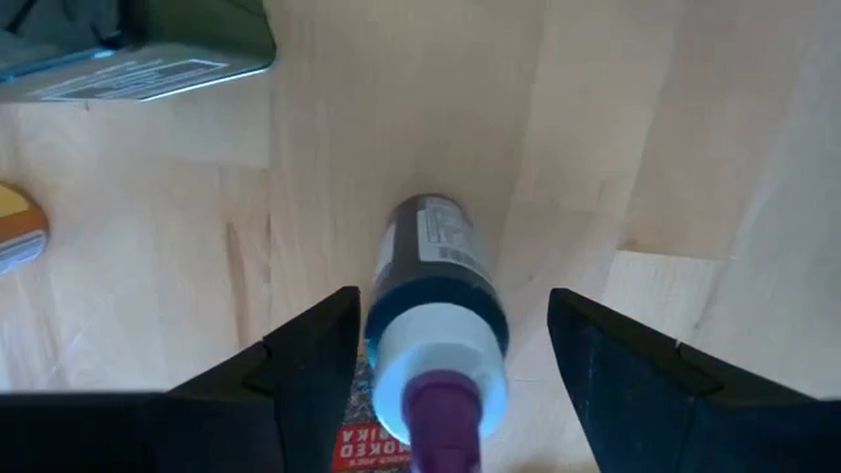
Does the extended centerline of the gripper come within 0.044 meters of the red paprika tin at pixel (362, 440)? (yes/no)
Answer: No.
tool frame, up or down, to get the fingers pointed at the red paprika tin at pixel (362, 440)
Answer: In the gripper's frame, the vertical direction toward the red paprika tin at pixel (362, 440) is down.
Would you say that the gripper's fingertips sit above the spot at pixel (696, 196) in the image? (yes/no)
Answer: No.
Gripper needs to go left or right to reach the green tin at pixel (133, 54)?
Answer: From the hand's current position, the green tin at pixel (133, 54) is to the left.
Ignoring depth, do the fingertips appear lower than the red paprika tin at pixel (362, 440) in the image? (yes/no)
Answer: No.
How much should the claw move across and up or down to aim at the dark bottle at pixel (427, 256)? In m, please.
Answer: You point straight at the dark bottle at pixel (427, 256) after moving 0.009 meters to the left and 0.013 meters up.
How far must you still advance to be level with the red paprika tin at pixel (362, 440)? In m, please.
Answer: Along where the gripper points, the separation between its tips and the red paprika tin at pixel (362, 440) is 0.017 meters.
